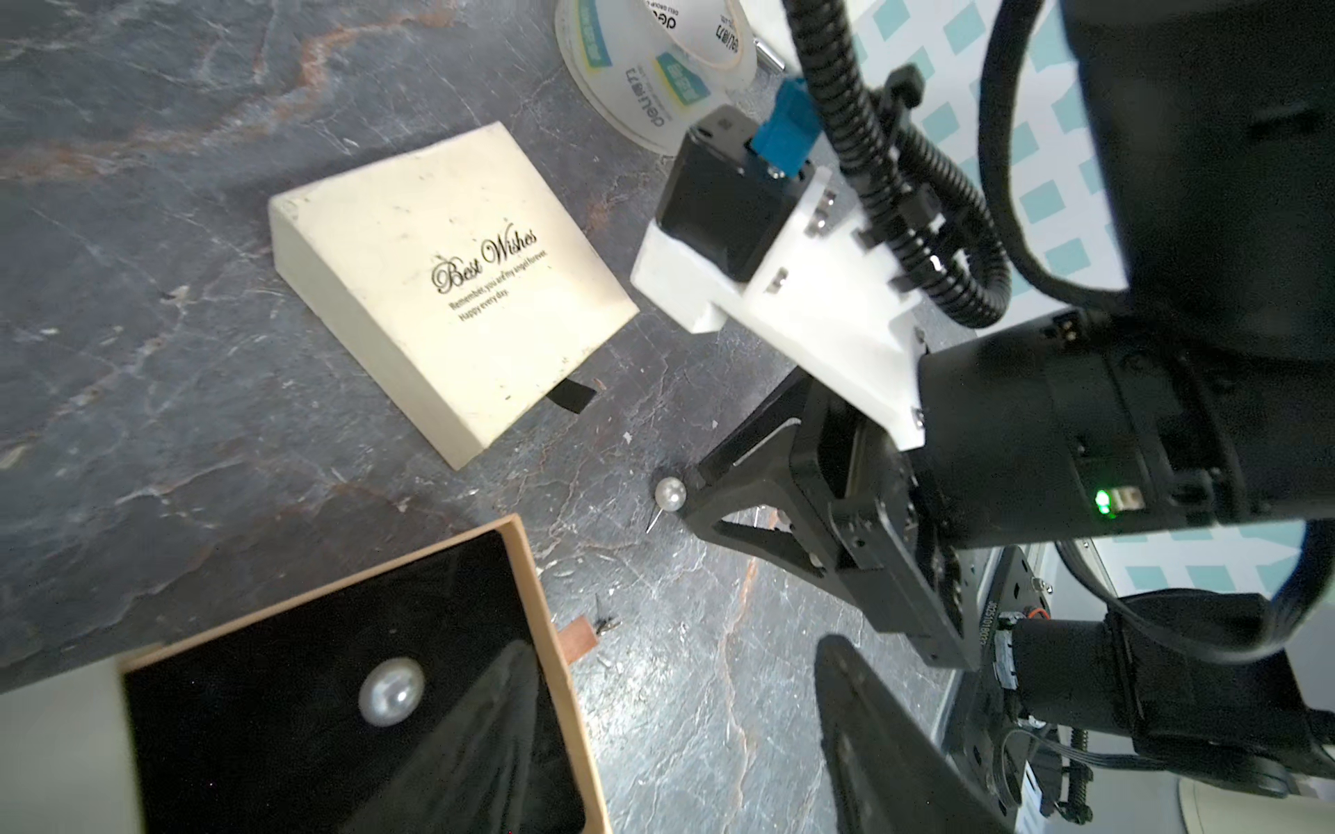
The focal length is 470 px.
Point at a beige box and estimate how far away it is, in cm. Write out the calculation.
Pixel: (433, 250)
Opposite edges: (348, 349), (541, 178)
Size in the image = sqrt((541 - 348)^2 + (349 - 178)^2) = 258 px
Real size ≈ 8.3 cm
Distance = focal length * real size / size in the image = 470 * 8.3 / 258 = 15.1 cm
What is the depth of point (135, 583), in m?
0.110
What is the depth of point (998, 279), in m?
0.124
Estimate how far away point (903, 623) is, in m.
0.127
